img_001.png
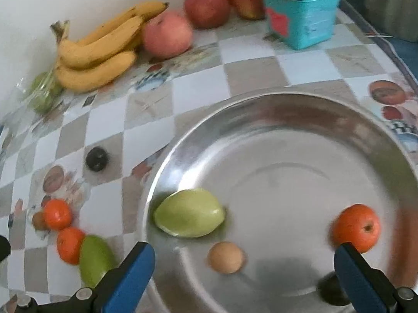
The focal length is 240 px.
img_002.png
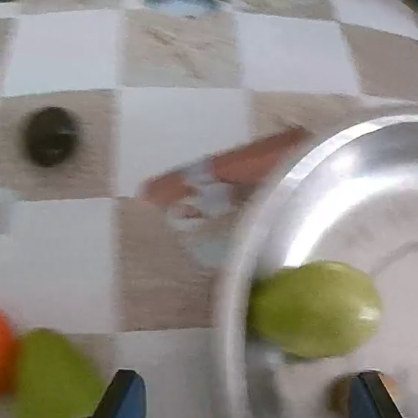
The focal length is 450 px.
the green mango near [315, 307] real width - 3.8 cm
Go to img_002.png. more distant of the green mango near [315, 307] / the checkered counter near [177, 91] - The checkered counter
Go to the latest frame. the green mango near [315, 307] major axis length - 5.3 cm
